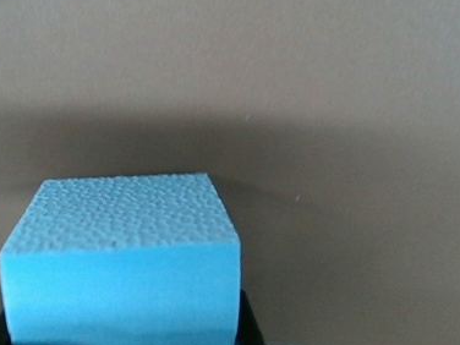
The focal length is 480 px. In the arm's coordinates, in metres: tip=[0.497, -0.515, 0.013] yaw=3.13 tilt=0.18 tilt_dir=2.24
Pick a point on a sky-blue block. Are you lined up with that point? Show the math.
Sky-blue block: pixel (121, 266)
Spot straight below the gripper: (131, 310)
Gap right in the picture ≈ -0.003 m
Gap up in the picture ≈ 0.038 m
Picture right, in the arm's axes = (cos(yaw), sin(yaw)) = (cos(3.13), sin(3.13)) = (-1.000, 0.012)
Picture up, in the arm's axes = (-sin(yaw), cos(yaw)) = (-0.012, -1.000)
Move = gap right * picture right + gap up * picture up = -0.003 * (-1.000, 0.012) + 0.038 * (-0.012, -1.000) = (0.003, -0.038) m
Target = tip + move = (0.497, -0.515) + (0.003, -0.038) = (0.500, -0.553) m
Length of the move = sqrt(0.003^2 + (-0.038)^2) = 0.038 m
Lined up (within 0.02 m)? 0.038 >= 0.02, so no
